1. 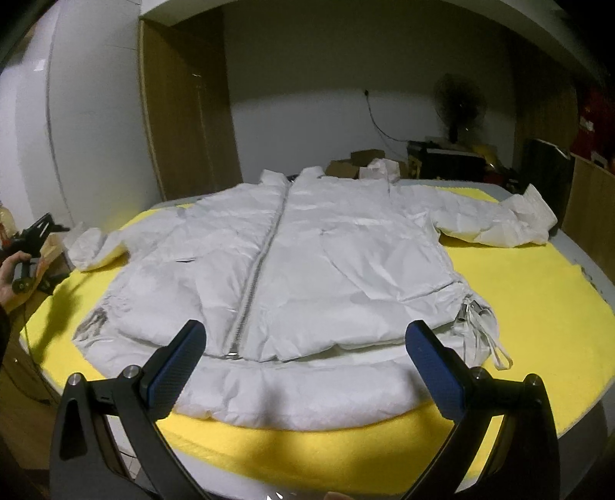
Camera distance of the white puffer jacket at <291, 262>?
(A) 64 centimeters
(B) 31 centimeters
(B) 31 centimeters
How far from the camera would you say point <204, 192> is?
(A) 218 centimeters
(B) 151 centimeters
(B) 151 centimeters
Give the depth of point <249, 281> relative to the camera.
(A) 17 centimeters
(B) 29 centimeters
(B) 29 centimeters
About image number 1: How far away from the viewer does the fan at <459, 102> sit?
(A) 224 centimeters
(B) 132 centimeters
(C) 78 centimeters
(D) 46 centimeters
(B) 132 centimeters
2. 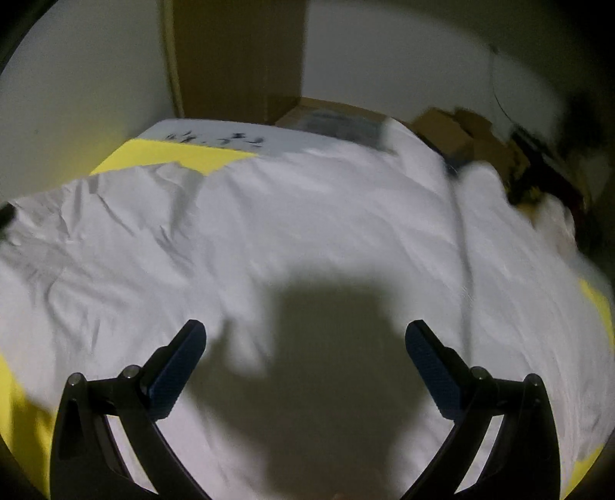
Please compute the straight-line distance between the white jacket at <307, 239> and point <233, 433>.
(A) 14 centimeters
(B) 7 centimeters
(A) 14 centimeters
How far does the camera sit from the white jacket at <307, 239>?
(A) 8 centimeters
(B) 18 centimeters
(B) 18 centimeters
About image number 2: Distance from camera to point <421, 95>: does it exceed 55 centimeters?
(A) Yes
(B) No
(A) Yes
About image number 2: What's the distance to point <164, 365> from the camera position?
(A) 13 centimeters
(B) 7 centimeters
(B) 7 centimeters
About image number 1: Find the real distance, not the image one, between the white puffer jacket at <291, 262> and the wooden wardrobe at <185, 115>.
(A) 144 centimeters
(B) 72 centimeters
(A) 144 centimeters
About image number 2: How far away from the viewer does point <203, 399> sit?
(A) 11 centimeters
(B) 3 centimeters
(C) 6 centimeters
(A) 11 centimeters
